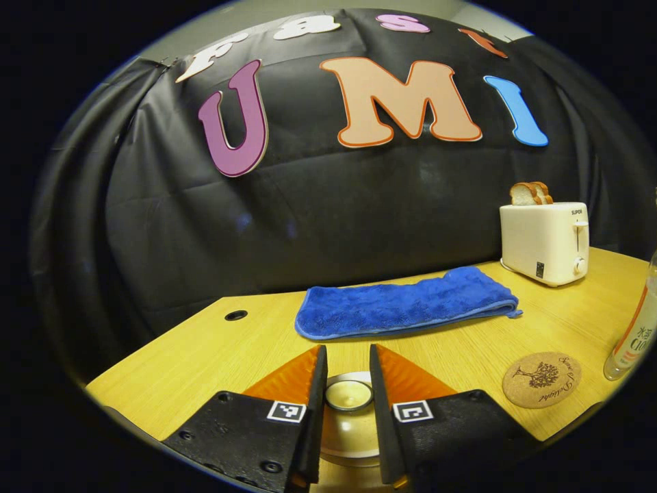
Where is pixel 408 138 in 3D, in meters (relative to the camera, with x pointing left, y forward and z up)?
(-0.168, 0.399, 0.268)

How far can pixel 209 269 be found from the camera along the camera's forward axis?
550 millimetres

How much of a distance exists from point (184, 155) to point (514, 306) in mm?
840

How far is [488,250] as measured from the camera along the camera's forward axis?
43.0 centimetres

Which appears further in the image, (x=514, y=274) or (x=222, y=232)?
(x=222, y=232)

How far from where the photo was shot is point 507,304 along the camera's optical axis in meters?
0.215

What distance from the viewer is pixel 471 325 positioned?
0.759ft

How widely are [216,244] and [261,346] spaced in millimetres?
357

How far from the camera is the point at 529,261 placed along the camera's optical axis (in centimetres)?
27.9

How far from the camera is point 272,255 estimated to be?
519mm

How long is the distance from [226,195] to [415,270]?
1.653 feet

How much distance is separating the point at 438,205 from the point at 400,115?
0.248 m

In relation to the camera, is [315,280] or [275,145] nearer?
[275,145]

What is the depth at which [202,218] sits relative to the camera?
0.521 metres

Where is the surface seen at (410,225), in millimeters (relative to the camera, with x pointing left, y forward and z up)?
(-176, 447, 52)

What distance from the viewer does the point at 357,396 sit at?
0.294 feet

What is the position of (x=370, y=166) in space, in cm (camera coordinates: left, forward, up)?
(-8.5, 42.7, 19.3)

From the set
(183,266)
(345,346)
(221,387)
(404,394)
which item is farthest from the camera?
(183,266)

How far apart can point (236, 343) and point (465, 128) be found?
68.6 cm

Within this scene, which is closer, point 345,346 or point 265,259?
point 345,346

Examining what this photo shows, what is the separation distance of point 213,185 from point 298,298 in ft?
1.287

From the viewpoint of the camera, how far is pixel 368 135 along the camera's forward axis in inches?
15.95

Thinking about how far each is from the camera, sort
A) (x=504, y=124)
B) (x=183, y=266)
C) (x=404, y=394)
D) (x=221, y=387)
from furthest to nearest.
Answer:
1. (x=183, y=266)
2. (x=504, y=124)
3. (x=221, y=387)
4. (x=404, y=394)
